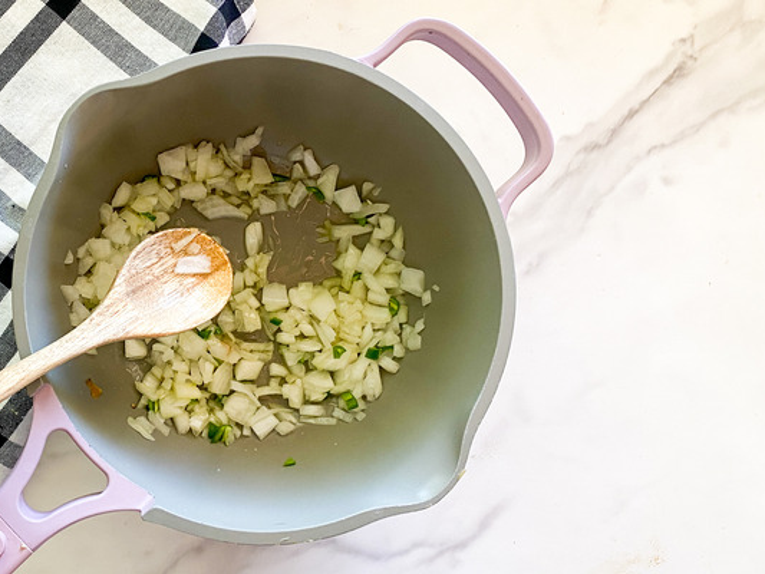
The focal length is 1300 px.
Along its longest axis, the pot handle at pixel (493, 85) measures 105 mm.
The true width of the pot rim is 270 mm.
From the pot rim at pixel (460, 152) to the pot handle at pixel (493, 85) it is 52 mm.
